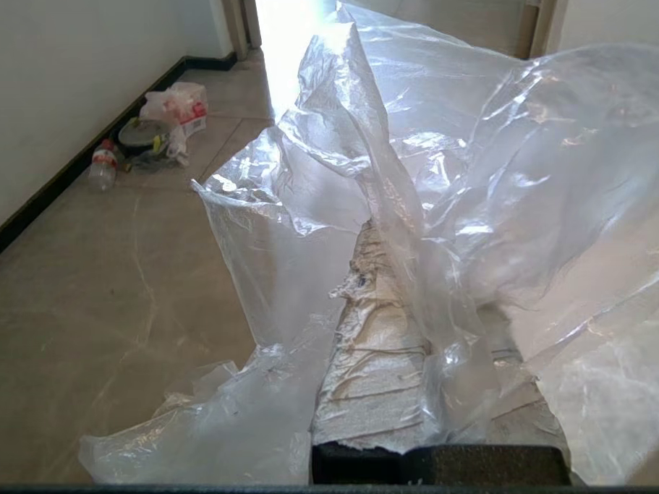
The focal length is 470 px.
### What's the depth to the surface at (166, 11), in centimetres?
Approximately 172.5 cm.

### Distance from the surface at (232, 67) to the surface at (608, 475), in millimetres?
Approximately 1796 mm.

